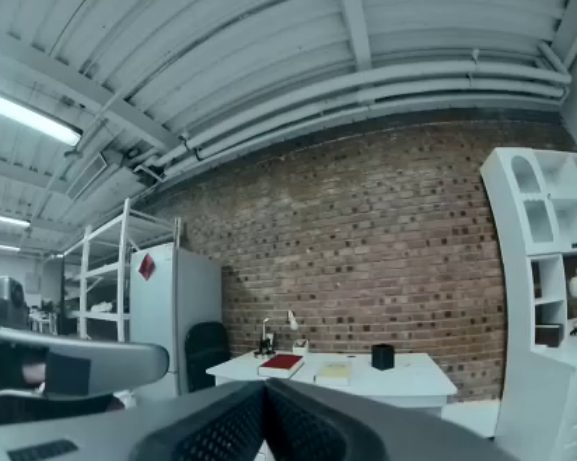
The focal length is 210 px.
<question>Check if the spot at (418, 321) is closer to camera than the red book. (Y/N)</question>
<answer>N</answer>
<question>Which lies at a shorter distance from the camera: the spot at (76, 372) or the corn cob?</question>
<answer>not found</answer>
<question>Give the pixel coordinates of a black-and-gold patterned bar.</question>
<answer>can't see any black-and-gold patterned bar</answer>
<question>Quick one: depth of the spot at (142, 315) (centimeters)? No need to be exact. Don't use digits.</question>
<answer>one hundred nineteen centimetres</answer>
